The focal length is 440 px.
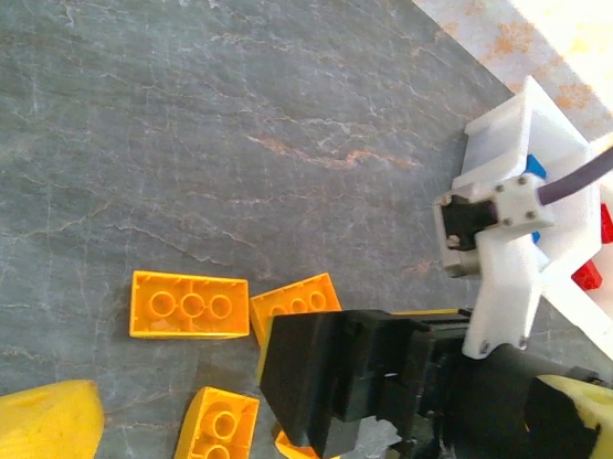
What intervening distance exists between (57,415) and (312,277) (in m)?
0.21

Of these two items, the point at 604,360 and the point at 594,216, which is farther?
the point at 604,360

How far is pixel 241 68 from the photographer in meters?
0.33

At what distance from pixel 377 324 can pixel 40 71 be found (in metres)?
0.23

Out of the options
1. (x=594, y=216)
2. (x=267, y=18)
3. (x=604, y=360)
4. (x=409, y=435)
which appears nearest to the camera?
(x=409, y=435)

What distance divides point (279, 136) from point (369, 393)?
21.7 centimetres

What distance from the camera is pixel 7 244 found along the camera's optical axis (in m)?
0.21

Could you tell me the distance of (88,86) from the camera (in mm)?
260

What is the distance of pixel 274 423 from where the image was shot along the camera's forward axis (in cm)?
25.6

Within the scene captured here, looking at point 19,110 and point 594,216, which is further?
point 594,216

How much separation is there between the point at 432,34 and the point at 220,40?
1.019ft

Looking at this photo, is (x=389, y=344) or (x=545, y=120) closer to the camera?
(x=389, y=344)

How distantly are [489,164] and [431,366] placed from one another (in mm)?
297

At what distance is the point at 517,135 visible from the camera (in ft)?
1.33

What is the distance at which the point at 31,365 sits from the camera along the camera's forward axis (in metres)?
0.20

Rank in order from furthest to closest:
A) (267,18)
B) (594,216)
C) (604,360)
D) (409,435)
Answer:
(604,360), (594,216), (267,18), (409,435)

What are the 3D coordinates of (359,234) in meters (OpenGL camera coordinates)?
(0.042, -0.004, -0.349)

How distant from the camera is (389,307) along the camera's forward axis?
0.34m

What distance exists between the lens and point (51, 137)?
9.37 inches

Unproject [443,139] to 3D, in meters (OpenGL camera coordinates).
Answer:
(0.147, 0.096, -0.467)

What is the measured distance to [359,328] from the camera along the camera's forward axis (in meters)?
0.17

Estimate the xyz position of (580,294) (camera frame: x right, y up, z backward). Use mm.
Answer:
(275, -65, -432)

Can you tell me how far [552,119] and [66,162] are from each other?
1.532 ft
